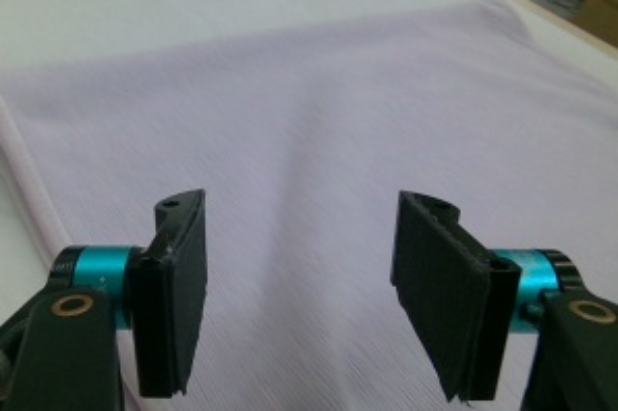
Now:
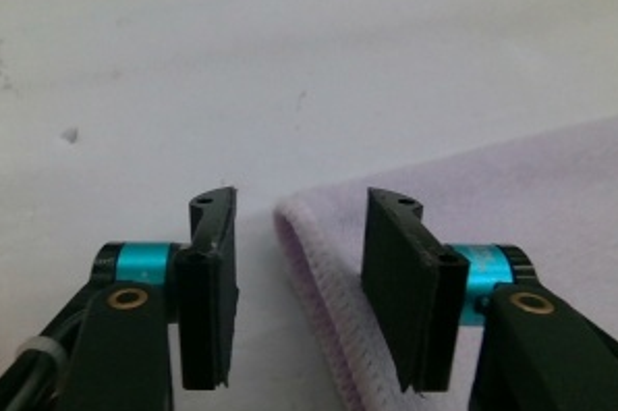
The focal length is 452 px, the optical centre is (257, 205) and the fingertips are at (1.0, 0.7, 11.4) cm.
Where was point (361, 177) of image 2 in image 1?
[36, 62]
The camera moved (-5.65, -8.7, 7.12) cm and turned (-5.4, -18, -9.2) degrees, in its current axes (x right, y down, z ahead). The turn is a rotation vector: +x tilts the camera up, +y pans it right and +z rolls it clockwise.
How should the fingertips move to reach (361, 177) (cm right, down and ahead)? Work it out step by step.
Match in image 1: (36, 62)
Lens distortion: small
Without the rotation = (36, 62) rotated by (5.4, 18, 9.2) degrees = (215, 7)
Shift in y = 7 - 177 = -170 px
Pixels from centre = 7 - 205 = -198 px
Depth = (focal length * move down - pixels from centre * move ahead) / shift = (452 * (-8.7) - (-198) * 7.12) / (-170) = (-3932.4 - (-1409.76)) / (-170) = -2522.64 / (-170) = 14.8 cm
Right of the camera = (x - centre x) * depth / focal length = (361 - 257) * 14.8 / 452 = 3.4 cm
Down from the camera = (y - centre y) * depth / focal length = (177 - 205) * 14.8 / 452 = -0.9 cm
Offset = (right, down, depth) - fingertips = (3.4, -0.9, 14.8) - (1.0, 0.7, 11.4) = (2.4, -1.6, 3.4) cm
Would closing now pinch that exact spot? no
